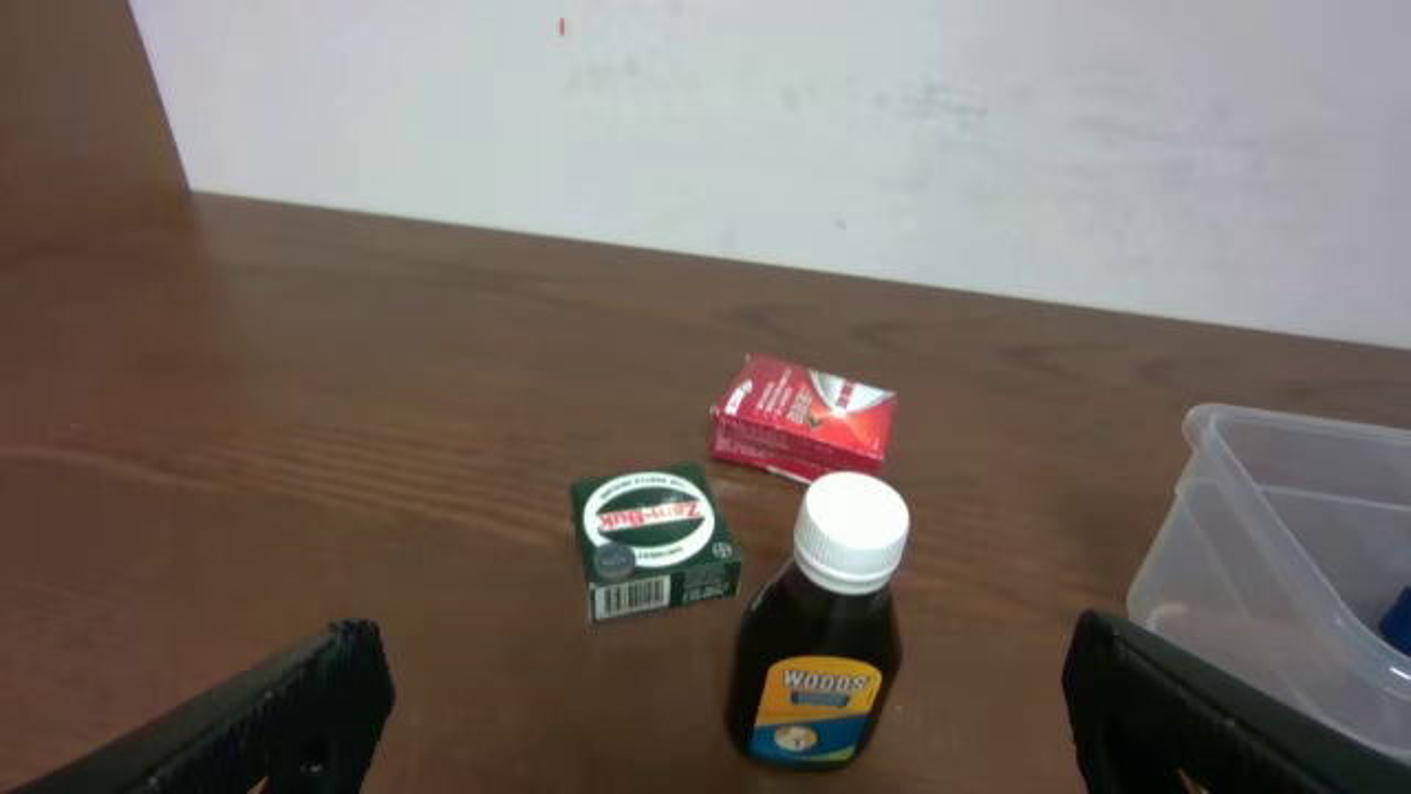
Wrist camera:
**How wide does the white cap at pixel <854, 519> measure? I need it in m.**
0.03 metres

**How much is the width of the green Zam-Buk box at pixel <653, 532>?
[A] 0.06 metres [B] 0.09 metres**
A

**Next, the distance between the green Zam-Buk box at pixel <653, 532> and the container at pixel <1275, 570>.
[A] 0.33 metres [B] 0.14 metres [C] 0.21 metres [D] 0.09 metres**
C

